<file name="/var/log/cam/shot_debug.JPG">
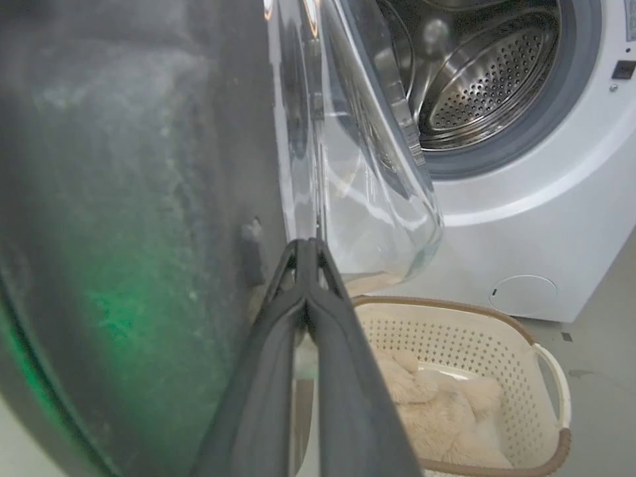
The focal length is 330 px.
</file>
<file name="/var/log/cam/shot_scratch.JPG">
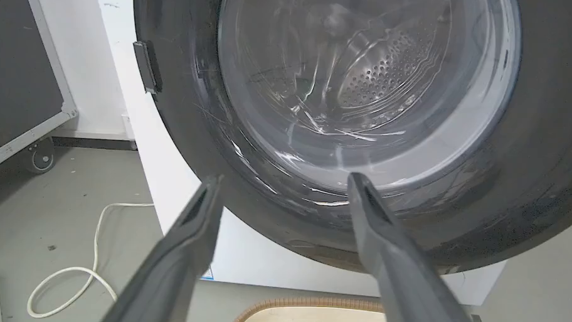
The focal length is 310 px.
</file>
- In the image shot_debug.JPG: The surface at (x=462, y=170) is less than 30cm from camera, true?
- Nope
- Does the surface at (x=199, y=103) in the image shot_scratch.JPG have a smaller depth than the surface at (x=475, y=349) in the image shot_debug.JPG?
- Yep
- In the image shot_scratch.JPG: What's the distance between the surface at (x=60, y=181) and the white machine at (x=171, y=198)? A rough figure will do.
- Roughly 75cm
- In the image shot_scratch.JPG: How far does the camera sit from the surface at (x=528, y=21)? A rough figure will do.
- Roughly 29cm
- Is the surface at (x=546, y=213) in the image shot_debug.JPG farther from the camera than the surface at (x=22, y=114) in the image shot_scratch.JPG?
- Nope
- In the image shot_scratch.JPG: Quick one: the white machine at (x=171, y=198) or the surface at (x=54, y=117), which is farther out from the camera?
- The surface at (x=54, y=117)
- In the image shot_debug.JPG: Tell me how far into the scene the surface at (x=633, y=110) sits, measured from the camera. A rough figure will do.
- Roughly 40cm
